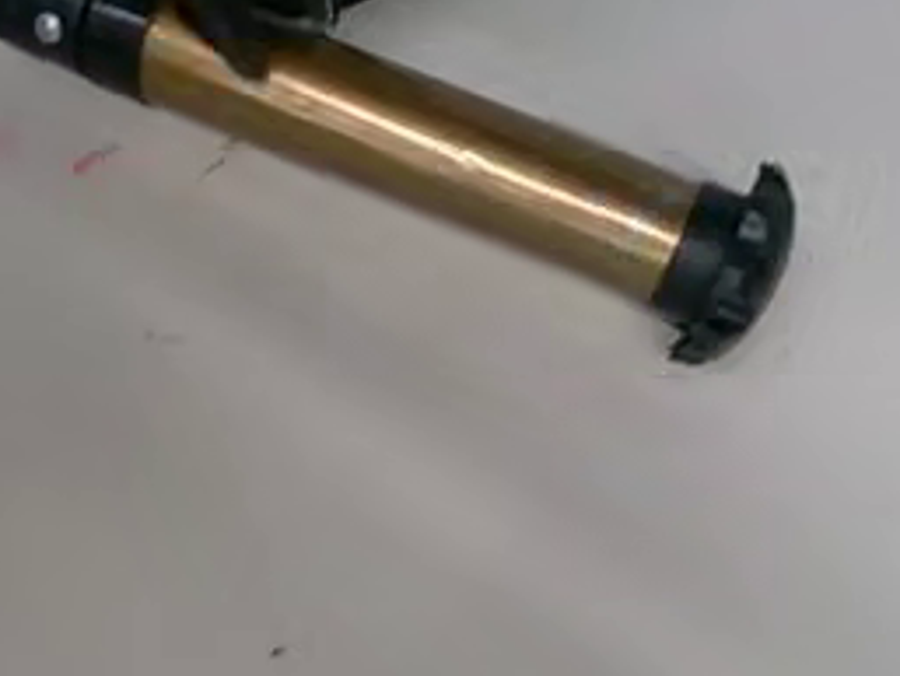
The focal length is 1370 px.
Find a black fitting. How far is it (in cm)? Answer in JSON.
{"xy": [733, 253], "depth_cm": 28.6}
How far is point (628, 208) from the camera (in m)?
0.290
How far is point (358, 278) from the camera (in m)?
0.309
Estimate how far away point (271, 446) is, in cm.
28.8
